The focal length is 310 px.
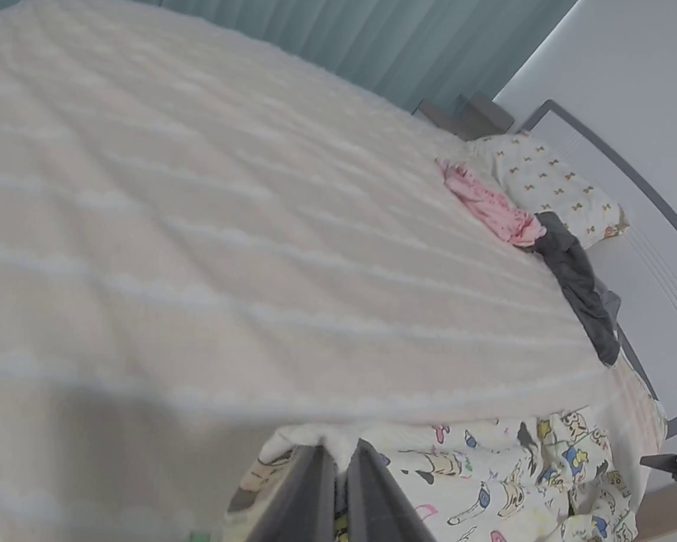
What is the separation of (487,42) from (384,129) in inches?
45.76

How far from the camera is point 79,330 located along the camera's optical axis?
160mm

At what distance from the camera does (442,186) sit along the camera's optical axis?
721 millimetres

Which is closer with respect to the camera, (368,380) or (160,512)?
(160,512)

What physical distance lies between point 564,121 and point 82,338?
1782mm

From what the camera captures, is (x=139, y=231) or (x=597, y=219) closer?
(x=139, y=231)

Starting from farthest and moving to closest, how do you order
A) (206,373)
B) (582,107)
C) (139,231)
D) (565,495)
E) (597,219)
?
(582,107), (597,219), (565,495), (139,231), (206,373)

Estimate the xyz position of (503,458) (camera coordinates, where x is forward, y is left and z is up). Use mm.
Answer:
(245, -161, -182)

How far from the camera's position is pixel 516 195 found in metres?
1.04

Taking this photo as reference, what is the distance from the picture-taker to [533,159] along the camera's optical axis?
114.0 centimetres

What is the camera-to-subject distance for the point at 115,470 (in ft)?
0.41

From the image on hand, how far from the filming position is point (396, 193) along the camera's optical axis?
53.9 centimetres

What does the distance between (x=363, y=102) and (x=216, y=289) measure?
868 mm

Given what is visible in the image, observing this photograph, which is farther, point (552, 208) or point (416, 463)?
point (552, 208)

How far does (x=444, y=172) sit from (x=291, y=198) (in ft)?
1.97

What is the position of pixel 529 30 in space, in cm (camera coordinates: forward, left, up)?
(121.1, -101.8, 129.7)

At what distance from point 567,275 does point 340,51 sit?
4.009 ft

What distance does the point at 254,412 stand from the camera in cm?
19.2

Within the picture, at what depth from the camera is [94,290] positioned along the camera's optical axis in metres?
0.18

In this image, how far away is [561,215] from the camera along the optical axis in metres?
0.96

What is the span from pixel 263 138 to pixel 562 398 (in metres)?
0.63

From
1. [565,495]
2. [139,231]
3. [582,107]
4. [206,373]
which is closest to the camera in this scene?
[206,373]

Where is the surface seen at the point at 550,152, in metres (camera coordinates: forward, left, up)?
(1.172, -0.965, 0.546)
